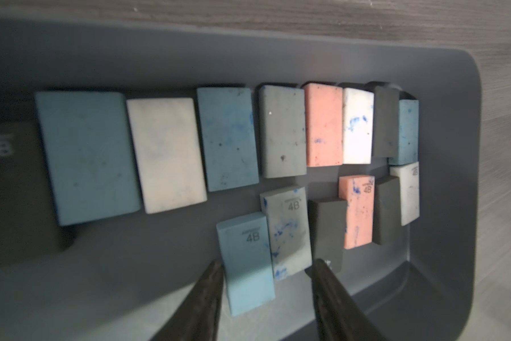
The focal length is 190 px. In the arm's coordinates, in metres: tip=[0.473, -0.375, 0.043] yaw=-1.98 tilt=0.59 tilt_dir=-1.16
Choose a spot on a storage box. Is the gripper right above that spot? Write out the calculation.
Storage box: at (446, 206)
Where the gripper would land: (260, 267)
Offset right in the picture ≈ 0.148 m
Offset up in the picture ≈ 0.016 m
Picture right, in the arm's axes = (cos(yaw), sin(yaw)) = (cos(-1.98), sin(-1.98)) = (-0.398, -0.917)
Picture up, in the arm's axes = (-sin(yaw), cos(yaw)) = (0.917, -0.398)
Move = offset right × picture right + offset up × picture up = 0.148 × (-0.398, -0.917) + 0.016 × (0.917, -0.398) = (-0.044, -0.142) m
New position = tip + move = (0.473, -0.375) + (-0.044, -0.142) = (0.429, -0.517) m
Length of the move = √((-0.044)² + (-0.142)²) = 0.149 m
Lined up (within 0.02 m)? 0.149 ≥ 0.02, so no
